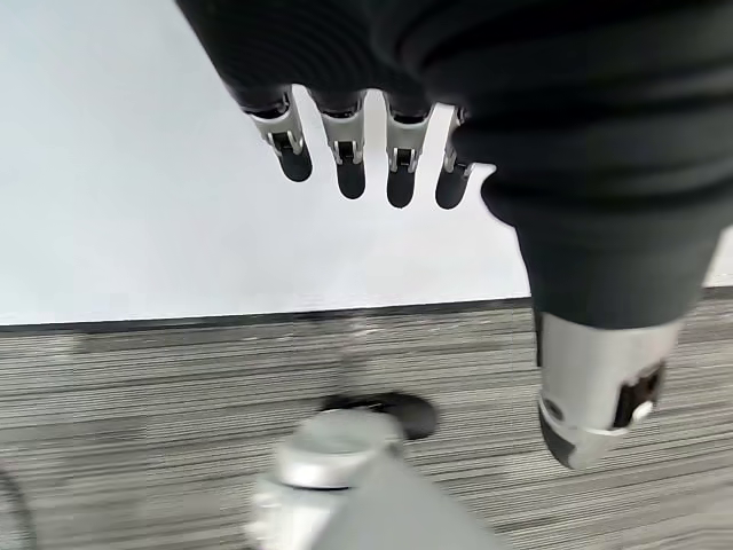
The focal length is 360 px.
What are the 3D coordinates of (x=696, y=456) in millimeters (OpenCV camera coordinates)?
(640, 325, 718)

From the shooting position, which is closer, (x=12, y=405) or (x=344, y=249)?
(x=344, y=249)

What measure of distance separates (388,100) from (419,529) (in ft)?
0.795

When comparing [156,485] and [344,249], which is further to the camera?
[156,485]

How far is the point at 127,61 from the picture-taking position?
0.516 ft

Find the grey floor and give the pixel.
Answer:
[139, 390]

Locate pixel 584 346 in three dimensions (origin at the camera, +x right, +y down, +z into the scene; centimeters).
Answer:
(3.8, 1.0, 6.5)

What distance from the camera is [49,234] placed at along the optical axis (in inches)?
10.46

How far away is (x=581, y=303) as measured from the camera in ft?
0.200

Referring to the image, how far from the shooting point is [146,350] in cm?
55.9

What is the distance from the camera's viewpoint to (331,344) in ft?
2.039

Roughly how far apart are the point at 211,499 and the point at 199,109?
0.541 m

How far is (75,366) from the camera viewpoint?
0.533 meters

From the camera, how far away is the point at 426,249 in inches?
13.05

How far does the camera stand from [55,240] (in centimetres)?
27.2

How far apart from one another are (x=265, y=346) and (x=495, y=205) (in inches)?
22.96

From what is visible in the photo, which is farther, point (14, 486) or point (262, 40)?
point (14, 486)

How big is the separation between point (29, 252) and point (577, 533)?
0.844m
